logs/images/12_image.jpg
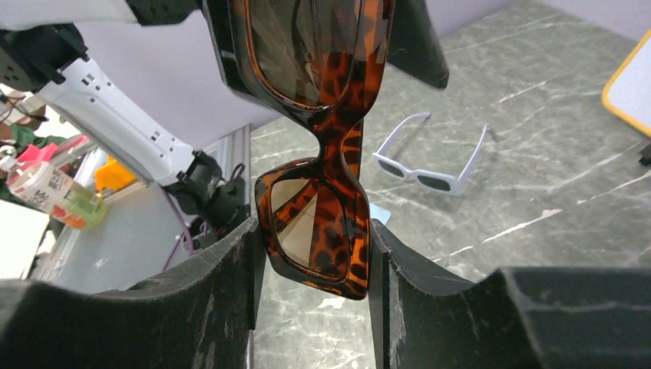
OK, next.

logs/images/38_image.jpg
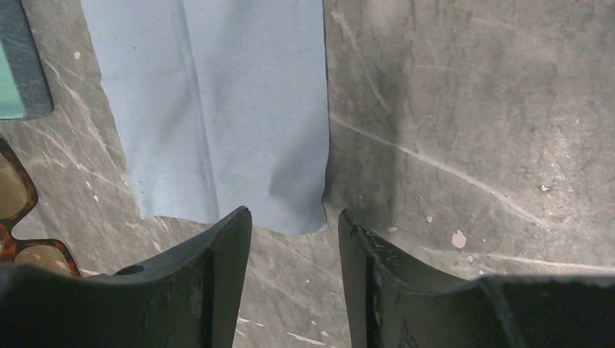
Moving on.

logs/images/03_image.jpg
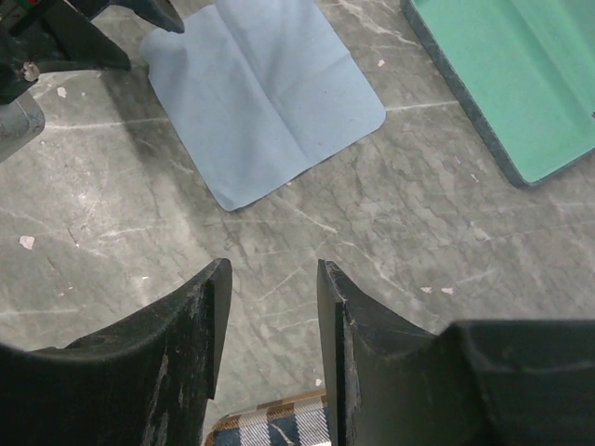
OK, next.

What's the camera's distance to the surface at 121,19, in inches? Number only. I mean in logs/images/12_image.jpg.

11.7

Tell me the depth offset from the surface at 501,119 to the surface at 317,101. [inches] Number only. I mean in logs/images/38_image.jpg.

0.9

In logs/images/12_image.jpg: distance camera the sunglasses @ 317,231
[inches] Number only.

5.1

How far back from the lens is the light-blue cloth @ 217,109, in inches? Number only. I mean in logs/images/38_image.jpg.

6.2

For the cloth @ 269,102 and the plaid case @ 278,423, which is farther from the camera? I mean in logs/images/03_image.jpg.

cloth

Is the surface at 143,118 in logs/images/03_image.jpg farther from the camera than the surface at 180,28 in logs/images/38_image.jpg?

yes

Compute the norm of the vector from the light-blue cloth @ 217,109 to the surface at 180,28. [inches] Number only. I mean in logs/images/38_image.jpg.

1.6

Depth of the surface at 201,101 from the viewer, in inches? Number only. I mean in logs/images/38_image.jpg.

6.3

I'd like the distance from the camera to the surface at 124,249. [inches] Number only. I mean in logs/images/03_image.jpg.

10.6

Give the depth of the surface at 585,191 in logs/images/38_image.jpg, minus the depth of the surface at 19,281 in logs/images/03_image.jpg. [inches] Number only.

-5.9

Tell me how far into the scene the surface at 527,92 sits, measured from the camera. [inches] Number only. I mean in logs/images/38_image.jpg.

4.4

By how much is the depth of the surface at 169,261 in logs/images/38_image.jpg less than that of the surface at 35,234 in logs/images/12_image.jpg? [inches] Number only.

46.3

